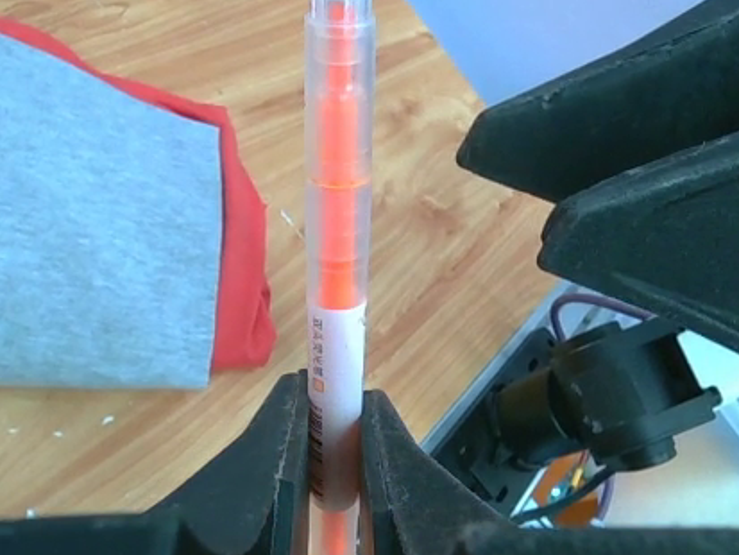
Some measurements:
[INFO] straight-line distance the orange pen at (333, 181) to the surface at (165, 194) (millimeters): 317
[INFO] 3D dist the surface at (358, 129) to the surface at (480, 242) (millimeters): 512
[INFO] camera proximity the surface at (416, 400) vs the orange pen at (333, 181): orange pen at (333, 181)
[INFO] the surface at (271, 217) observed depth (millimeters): 481
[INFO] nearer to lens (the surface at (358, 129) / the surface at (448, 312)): surface at (358, 129)
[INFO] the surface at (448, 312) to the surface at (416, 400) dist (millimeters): 86
